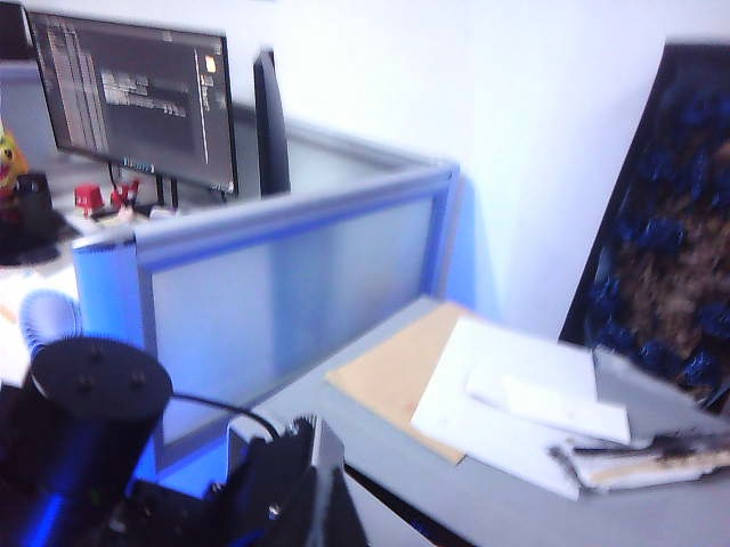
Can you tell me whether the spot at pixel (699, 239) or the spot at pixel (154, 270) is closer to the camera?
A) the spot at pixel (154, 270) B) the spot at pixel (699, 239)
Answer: A)
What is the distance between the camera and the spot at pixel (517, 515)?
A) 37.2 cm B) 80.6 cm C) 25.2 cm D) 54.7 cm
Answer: A)
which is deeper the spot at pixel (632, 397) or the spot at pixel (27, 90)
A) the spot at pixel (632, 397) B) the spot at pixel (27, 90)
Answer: B)
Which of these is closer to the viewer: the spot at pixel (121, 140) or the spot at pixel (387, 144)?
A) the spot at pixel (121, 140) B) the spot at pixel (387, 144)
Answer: B)
